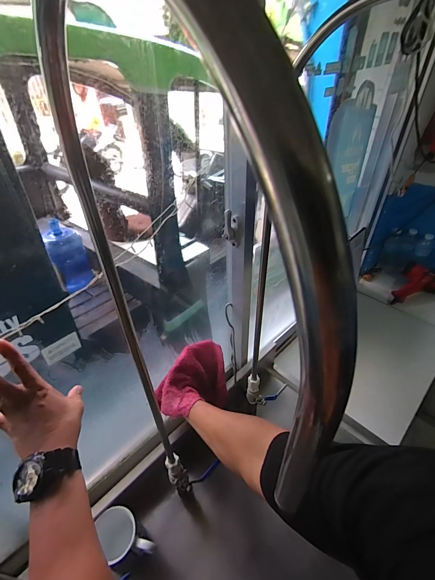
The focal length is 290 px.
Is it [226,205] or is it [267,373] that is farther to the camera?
[267,373]

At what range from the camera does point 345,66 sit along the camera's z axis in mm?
594

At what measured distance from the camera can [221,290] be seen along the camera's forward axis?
700 mm

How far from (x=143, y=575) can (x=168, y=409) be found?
31.3 centimetres

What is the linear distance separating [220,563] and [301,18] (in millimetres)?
3018

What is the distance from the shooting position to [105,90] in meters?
0.34

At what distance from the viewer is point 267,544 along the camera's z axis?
0.68 m

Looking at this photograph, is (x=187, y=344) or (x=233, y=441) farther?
(x=187, y=344)

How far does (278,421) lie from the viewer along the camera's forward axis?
2.965 ft

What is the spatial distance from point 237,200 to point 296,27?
2489mm

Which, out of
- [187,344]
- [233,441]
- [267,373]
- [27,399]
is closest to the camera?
[27,399]

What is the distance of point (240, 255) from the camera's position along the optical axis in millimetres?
612

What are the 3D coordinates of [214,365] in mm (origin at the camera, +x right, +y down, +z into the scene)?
(-8, 189, 720)

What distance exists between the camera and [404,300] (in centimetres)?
119.4

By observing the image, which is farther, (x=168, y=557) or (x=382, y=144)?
(x=382, y=144)

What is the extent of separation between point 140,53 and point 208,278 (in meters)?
0.40

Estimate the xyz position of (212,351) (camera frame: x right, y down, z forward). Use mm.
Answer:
(-13, 154, 726)

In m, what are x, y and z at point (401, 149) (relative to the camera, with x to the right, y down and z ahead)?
(0.615, -0.468, 0.958)

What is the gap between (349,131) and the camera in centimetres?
70.0

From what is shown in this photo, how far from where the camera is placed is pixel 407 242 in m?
1.28

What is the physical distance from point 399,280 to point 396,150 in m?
0.60

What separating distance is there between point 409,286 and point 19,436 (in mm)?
1318

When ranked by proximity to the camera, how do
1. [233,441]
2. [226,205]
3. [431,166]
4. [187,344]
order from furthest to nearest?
1. [431,166]
2. [187,344]
3. [226,205]
4. [233,441]
